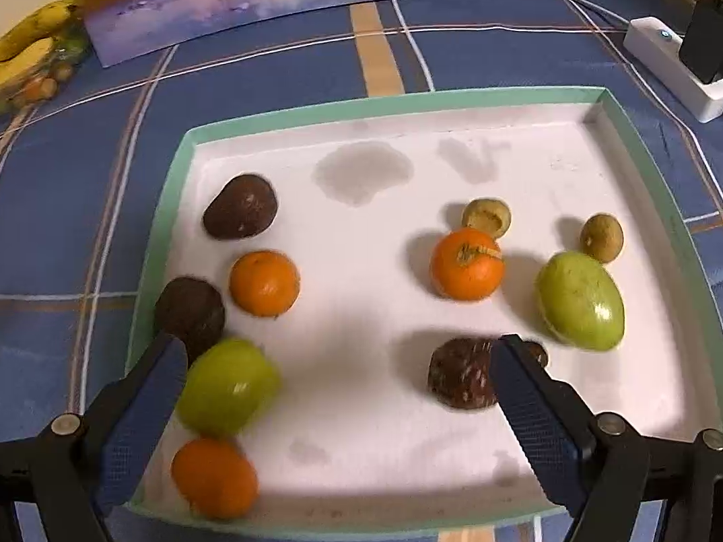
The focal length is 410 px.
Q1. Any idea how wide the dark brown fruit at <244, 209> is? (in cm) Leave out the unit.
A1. 4.3

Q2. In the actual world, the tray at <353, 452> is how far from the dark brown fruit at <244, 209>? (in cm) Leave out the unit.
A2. 13.7

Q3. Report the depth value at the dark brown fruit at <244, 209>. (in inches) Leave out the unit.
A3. 8.8

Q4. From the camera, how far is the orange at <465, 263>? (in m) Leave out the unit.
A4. 0.177

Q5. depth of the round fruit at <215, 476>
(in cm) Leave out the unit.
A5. 14.1

